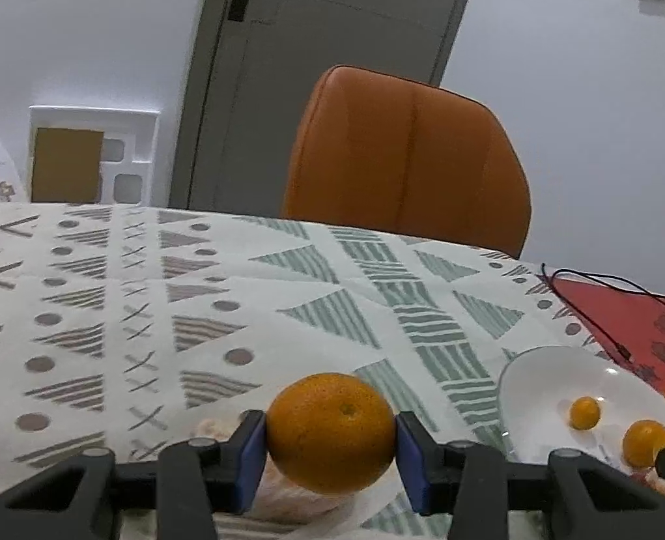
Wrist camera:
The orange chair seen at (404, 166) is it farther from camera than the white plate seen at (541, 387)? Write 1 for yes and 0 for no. 1
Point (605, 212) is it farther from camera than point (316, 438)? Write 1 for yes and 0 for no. 1
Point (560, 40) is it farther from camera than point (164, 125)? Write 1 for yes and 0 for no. 0
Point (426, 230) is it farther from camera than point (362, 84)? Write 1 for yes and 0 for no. 1
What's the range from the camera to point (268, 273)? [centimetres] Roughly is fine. About 38 centimeters
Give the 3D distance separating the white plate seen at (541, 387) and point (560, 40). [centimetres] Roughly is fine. About 113 centimeters
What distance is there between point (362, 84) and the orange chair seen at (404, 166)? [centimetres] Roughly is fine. About 15 centimeters
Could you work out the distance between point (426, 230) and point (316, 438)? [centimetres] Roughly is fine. About 72 centimeters
